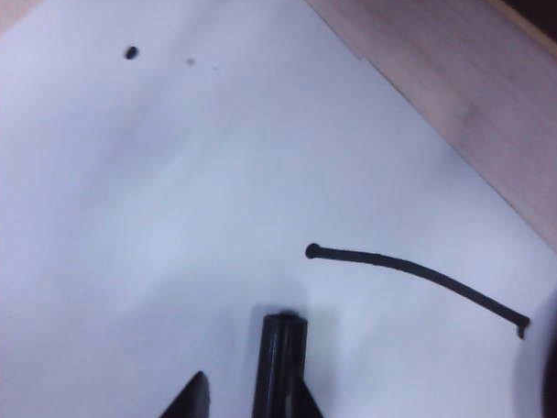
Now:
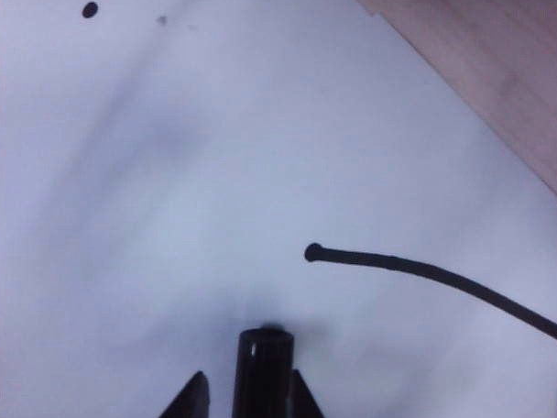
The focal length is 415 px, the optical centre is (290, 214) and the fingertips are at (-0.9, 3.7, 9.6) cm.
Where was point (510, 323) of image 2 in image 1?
[474, 309]
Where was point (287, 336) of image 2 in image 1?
[301, 321]
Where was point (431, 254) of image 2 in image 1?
[408, 251]
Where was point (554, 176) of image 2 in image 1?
[507, 189]
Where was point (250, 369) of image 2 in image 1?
[271, 354]
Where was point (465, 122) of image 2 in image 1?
[434, 143]
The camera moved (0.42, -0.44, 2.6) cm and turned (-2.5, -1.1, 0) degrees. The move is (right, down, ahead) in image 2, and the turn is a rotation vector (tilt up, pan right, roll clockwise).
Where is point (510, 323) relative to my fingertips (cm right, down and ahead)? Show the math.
Match in image 1: (474, 309)
Lens distortion: small
With the camera's turn undone = (474, 309) rotated by (2.5, 1.1, 0) degrees = (482, 291)
Parallax in y = 291 − 323 = -32 px
Pixels from centre = 291 − 214 = 77 px
Depth = (focal length × move down − pixels from centre × move ahead) ÷ parallax = (415 × (-0.44) − 77 × 2.6) ÷ (-32) = (-182.6 − 200.2) ÷ (-32) = -382.8 ÷ (-32) = 12.0 cm
Right of the camera = (x − centre x) × depth ÷ focal length = (510 − 290) × 12.0 ÷ 415 = 6.4 cm
Down from the camera = (y − centre y) × depth ÷ focal length = (323 − 214) × 12.0 ÷ 415 = 3.2 cm
Offset = (right, down, depth) − fingertips = (6.4, 3.2, 12.0) − (-0.9, 3.7, 9.6) = (7.3, -0.5, 2.4) cm
Between the fingers? no
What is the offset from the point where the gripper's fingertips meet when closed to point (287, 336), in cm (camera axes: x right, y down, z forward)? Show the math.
Match in image 1: (301, 321)
Lens distortion: small
With the camera's turn undone = (301, 321) rotated by (2.5, 1.1, 0) degrees = (309, 302)
Parallax in y = 302 − 336 = -34 px
Pixels from centre = 302 − 214 = 88 px
Depth = (focal length × move down − pixels from centre × move ahead) ÷ parallax = (415 × (-0.44) − 88 × 2.6) ÷ (-34) = (-182.6 − 228.8) ÷ (-34) = -411.4 ÷ (-34) = 12.1 cm
Right of the camera = (x − centre x) × depth ÷ focal length = (287 − 290) × 12.1 ÷ 415 = -0.1 cm
Down from the camera = (y − centre y) × depth ÷ focal length = (336 − 214) × 12.1 ÷ 415 = 3.6 cm
Offset = (right, down, depth) − fingertips = (-0.1, 3.6, 12.1) − (-0.9, 3.7, 9.6) = (0.8, -0.1, 2.5) cm
Between the fingers? no
